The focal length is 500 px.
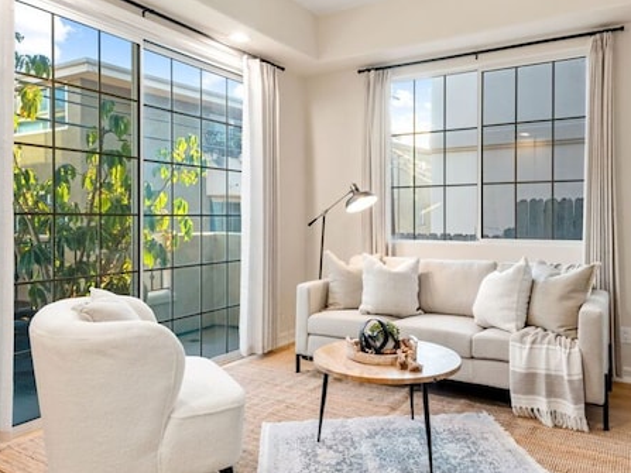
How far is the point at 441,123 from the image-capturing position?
4.37m

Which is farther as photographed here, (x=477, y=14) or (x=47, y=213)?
(x=477, y=14)

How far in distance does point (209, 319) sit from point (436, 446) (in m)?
2.21

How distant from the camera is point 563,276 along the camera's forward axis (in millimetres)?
3081

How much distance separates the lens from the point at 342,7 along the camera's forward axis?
170 inches

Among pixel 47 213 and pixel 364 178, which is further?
pixel 364 178

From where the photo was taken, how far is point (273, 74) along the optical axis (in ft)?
14.5

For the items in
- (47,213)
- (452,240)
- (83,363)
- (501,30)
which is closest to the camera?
(83,363)

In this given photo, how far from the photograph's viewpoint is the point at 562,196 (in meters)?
3.82

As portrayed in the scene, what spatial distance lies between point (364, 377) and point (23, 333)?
1.98 m

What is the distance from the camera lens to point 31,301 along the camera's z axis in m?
2.92

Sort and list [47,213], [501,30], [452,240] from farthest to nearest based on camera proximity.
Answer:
[452,240]
[501,30]
[47,213]

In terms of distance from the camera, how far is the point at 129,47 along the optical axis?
11.3 ft

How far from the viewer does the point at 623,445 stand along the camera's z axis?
2533mm

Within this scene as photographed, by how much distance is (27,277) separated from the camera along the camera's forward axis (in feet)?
9.48

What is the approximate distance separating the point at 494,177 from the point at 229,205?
224cm

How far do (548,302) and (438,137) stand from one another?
1.89 metres

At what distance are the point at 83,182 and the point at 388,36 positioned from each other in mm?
2614

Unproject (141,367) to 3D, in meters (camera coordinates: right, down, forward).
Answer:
(-0.62, 0.47, 1.83)

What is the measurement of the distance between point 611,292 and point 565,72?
1.72 meters

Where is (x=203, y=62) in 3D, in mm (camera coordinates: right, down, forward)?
(-874, -1371, 3990)

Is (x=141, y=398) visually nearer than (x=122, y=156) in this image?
Yes

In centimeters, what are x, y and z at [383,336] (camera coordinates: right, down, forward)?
(34, 50, 250)
